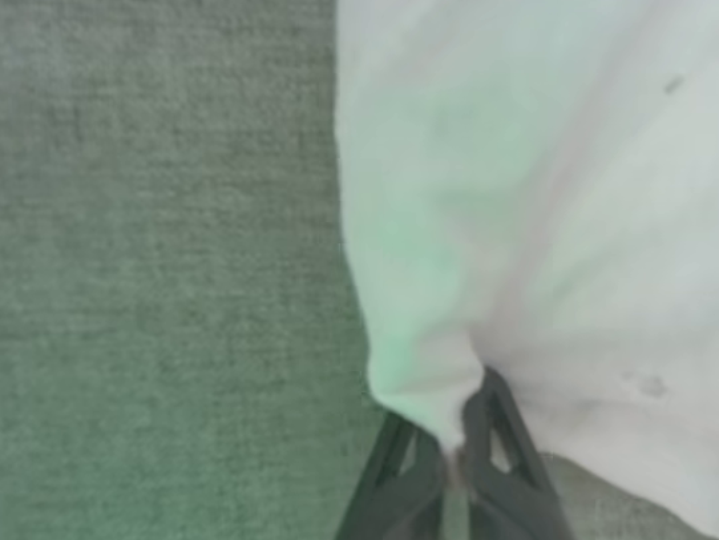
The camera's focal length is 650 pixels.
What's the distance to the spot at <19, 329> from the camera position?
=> Around 11.7 centimeters
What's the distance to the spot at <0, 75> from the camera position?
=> Around 11.1 centimeters
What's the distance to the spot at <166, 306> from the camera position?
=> Around 11.5 centimeters
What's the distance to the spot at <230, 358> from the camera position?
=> Around 11.6 centimeters
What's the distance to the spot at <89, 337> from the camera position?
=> Around 11.7 centimeters
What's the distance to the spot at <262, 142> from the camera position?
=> Around 11.0 centimeters
